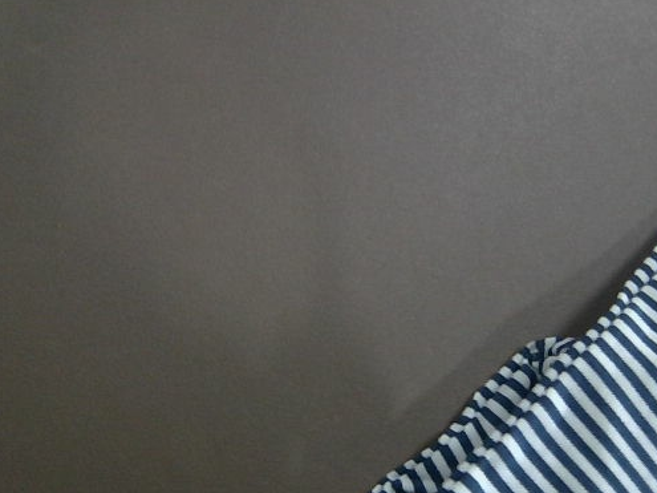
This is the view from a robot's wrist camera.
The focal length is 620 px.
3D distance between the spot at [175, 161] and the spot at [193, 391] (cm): 6.6
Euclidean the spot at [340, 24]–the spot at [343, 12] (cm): 0.4
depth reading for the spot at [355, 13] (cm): 19.9
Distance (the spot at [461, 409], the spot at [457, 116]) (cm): 9.4
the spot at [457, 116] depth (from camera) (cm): 20.1
